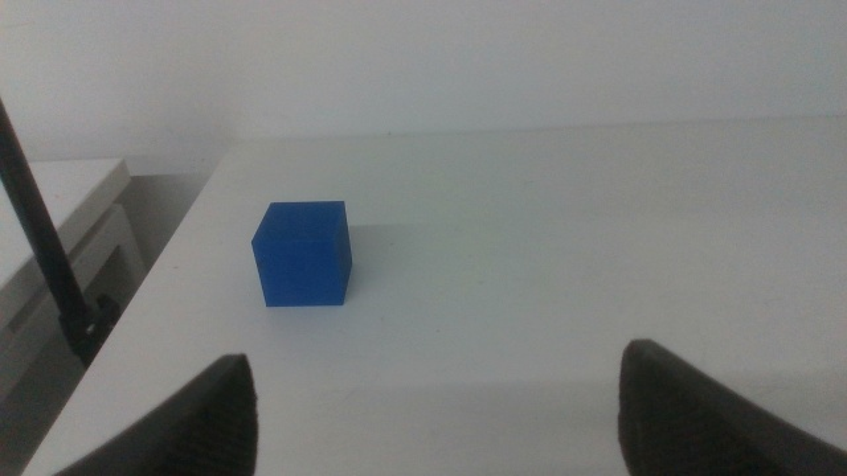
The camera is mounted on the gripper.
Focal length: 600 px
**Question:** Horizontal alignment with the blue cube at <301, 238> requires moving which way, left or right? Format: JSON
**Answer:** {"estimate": "left"}

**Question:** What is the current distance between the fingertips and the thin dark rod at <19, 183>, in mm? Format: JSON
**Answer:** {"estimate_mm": 391}

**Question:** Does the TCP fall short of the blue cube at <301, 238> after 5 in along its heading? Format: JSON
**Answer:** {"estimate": true}

